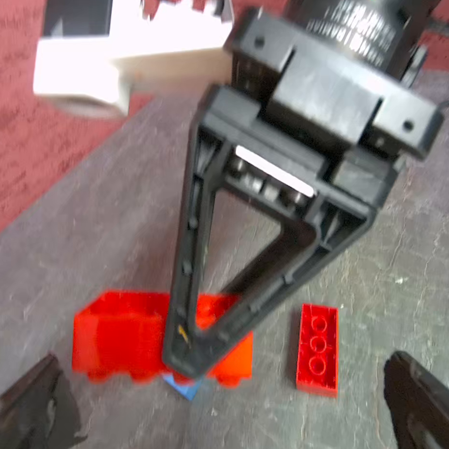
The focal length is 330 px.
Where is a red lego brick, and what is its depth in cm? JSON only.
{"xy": [316, 363], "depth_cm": 27.3}
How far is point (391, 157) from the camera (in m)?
0.102
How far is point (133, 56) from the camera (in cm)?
12.3
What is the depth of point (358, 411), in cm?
25.9
